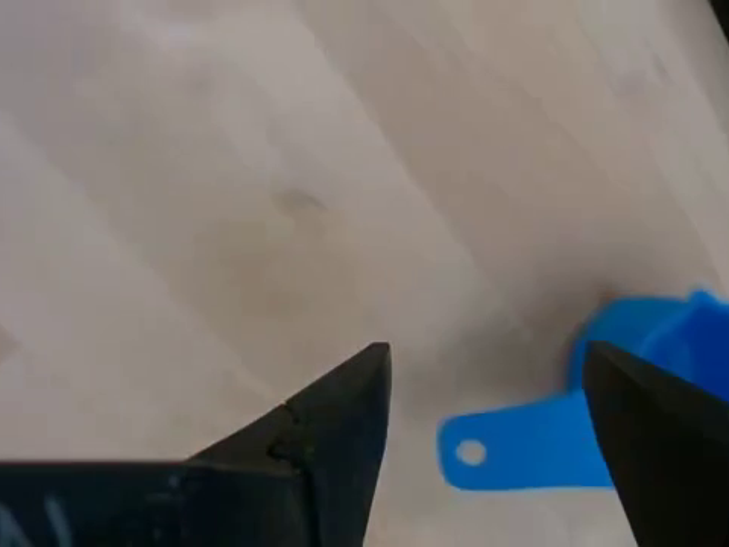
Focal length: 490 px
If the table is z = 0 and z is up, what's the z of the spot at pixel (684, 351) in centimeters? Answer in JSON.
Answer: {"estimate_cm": 2.0}
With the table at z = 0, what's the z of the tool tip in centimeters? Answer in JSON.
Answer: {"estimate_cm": 9.0}
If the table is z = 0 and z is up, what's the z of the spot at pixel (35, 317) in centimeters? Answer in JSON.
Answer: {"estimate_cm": 0.0}
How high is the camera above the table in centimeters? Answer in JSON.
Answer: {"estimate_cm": 18.8}
